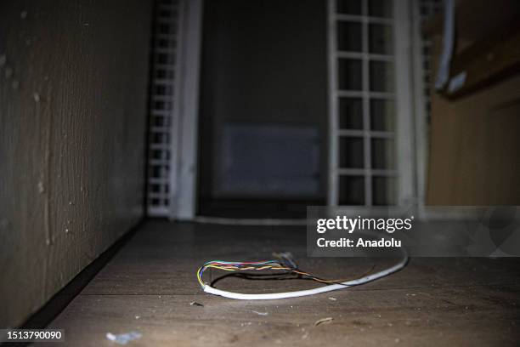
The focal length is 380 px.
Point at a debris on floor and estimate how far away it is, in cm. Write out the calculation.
Pixel: (123, 337)
Edges: (106, 338), (142, 335)
Span in the image = √((142 - 106)² + (338 - 335)²) = 36 px
True span ≈ 3.6 cm
Depth = focal length · true span / span in the image = 380 · 3.6 / 36 = 38.0 cm
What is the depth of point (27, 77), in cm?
36.1
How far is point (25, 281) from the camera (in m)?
0.370
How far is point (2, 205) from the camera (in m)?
0.342
